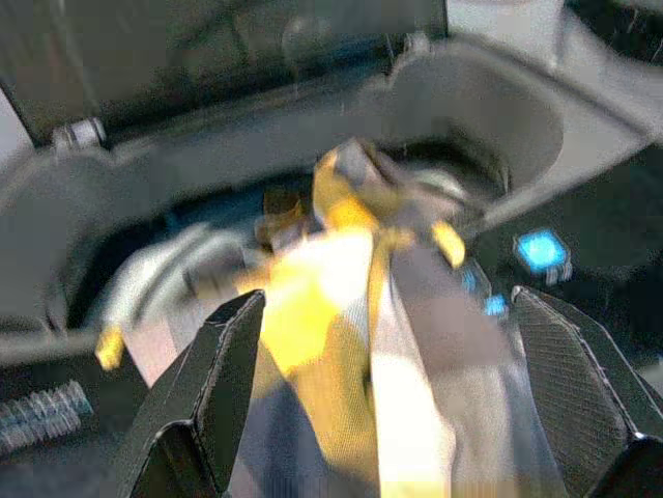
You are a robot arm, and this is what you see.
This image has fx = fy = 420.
Estimate the camera's range to the surface at 468,181. Round it. Tell me briefly.
From the lens, the surface at 468,181 is about 39 cm away.
Estimate the camera's range to the surface at 572,80. Round it. Tell me briefly.
From the lens, the surface at 572,80 is about 28 cm away.
Estimate the camera's range to the surface at 490,378. Round it. Tell me briefly.
From the lens, the surface at 490,378 is about 13 cm away.
Estimate the camera's range to the surface at 587,355. Round it. Tell me briefly.
From the lens, the surface at 587,355 is about 8 cm away.
Estimate the camera's range to the surface at 213,269. Round it. Tell me briefly.
From the lens, the surface at 213,269 is about 45 cm away.
Estimate the camera's range to the surface at 231,468. Round it. Tell me briefly.
From the lens, the surface at 231,468 is about 8 cm away.
Compute the depth of the surface at 188,39 in camera coordinates. Round it. Tell me briefly.
The depth of the surface at 188,39 is 37 cm.
Checking: how far is the surface at 572,80 from the surface at 490,378? Round it. Tell me briefly.
Taking depth into account, the surface at 572,80 and the surface at 490,378 are 24 cm apart.
